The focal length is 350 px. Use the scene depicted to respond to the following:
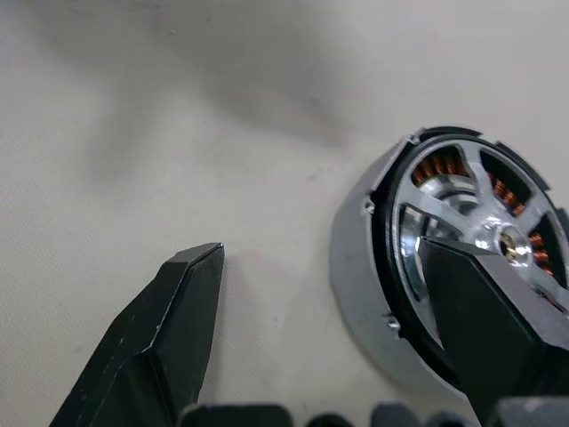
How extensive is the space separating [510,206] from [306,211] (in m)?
0.070

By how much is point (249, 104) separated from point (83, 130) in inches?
2.20

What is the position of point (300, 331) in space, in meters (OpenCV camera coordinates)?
(0.006, 0.036, 0.107)

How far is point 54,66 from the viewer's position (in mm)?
111

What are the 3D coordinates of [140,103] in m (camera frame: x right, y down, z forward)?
(-0.047, -0.036, 0.116)

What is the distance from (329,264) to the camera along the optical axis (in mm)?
117

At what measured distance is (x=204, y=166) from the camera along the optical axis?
115mm

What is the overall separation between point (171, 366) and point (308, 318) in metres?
0.053

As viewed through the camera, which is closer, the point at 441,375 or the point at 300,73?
the point at 441,375

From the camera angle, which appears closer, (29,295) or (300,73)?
(29,295)

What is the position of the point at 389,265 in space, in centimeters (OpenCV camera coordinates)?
(3.0, 1.4, 9.5)

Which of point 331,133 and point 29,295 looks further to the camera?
point 331,133

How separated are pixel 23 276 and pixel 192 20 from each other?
0.348ft

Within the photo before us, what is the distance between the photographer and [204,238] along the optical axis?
10.7cm

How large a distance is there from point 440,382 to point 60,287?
0.343 feet

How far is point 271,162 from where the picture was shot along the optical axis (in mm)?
124

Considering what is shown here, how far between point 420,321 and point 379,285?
0.014m

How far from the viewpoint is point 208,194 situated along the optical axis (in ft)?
0.369

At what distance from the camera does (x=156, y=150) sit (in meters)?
0.112

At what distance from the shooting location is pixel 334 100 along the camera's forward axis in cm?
14.2

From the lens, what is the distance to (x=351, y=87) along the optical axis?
0.147 m
